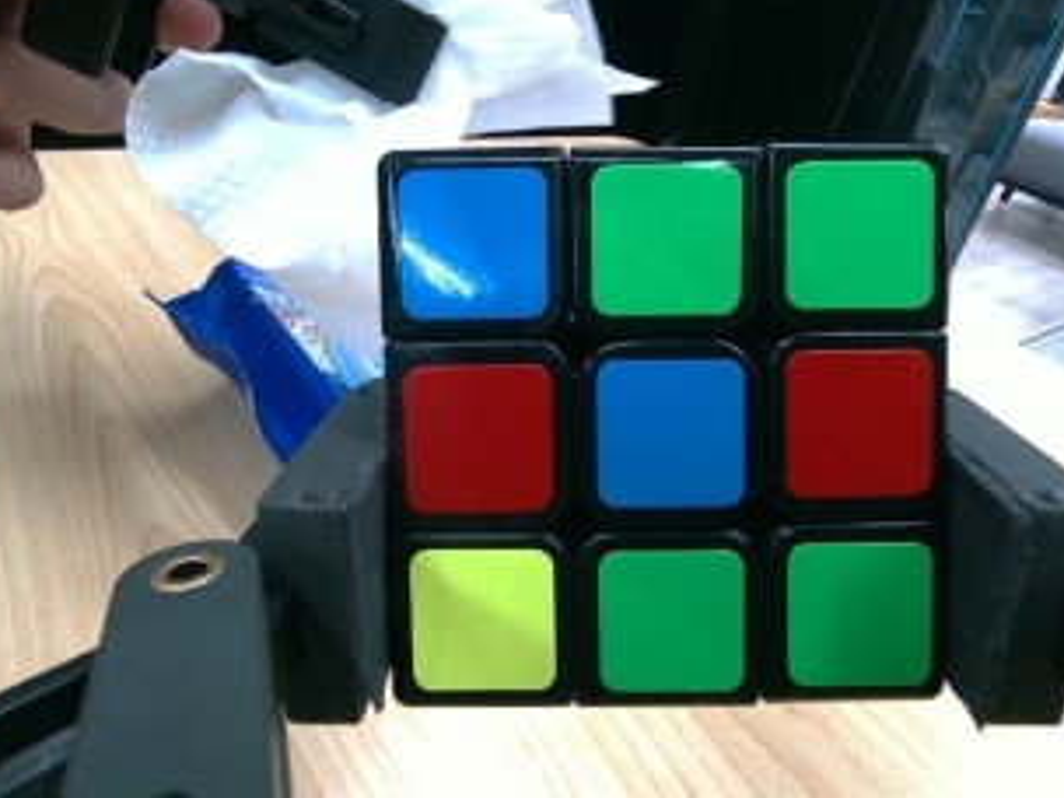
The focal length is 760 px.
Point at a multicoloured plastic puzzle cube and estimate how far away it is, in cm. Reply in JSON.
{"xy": [663, 306], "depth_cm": 7.9}
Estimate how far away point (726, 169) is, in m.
0.08
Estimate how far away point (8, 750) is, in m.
0.06
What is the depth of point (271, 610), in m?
0.07
